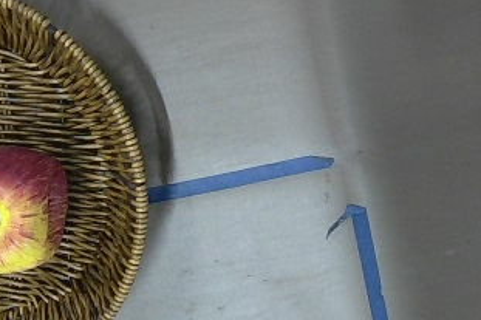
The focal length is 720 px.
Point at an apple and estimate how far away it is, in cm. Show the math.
Position in the image: (3, 200)
Edge pixels: (1, 147), (1, 272)
Apparent size = 272 - 147 = 125 px
True size ≈ 6.9 cm
Depth = focal length · true size / apparent size = 720 · 6.9 / 125 = 39.7 cm
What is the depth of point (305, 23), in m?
0.429
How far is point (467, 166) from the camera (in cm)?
44.3
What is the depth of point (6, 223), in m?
0.392
